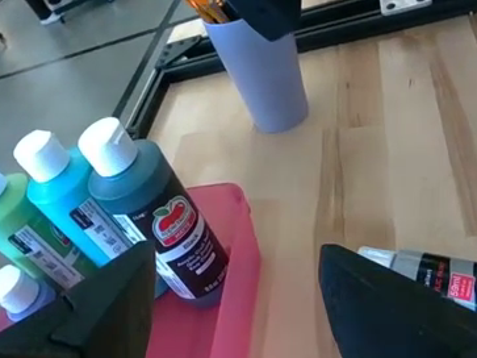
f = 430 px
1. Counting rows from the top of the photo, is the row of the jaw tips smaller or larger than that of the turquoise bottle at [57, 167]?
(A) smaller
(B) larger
B
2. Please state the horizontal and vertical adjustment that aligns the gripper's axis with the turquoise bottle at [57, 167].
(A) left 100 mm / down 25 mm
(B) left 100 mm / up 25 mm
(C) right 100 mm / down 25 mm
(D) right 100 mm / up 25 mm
A
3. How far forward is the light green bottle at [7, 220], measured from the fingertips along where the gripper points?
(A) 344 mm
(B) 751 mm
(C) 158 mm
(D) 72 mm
C
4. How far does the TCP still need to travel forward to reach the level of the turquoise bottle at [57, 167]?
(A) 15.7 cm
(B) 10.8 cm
A
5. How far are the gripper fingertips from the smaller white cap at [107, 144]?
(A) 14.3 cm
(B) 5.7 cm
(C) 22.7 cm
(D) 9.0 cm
A
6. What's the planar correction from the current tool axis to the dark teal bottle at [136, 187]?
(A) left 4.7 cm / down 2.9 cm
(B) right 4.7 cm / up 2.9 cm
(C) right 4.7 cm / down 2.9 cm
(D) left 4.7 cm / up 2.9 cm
A
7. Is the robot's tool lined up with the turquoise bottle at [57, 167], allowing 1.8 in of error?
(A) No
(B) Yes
A
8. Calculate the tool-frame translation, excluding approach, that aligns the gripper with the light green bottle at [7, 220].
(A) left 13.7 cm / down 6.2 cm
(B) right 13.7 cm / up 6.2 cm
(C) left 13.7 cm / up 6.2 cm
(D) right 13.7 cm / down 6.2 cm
A
